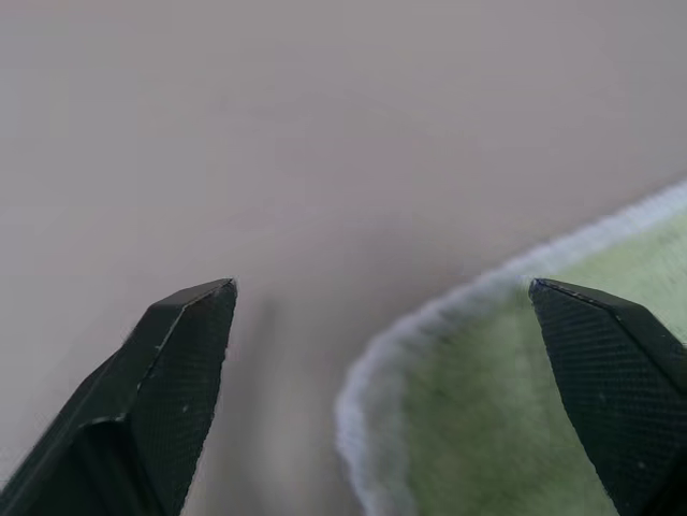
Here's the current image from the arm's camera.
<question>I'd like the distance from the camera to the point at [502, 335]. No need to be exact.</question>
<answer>11 centimeters.</answer>
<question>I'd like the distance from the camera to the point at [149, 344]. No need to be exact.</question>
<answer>7 centimeters.</answer>
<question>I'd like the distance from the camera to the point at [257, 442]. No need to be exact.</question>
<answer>10 centimeters.</answer>
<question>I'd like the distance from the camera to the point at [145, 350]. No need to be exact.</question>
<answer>6 centimeters.</answer>
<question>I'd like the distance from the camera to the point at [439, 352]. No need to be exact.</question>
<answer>11 centimeters.</answer>
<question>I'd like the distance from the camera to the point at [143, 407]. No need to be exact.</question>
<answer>6 centimeters.</answer>
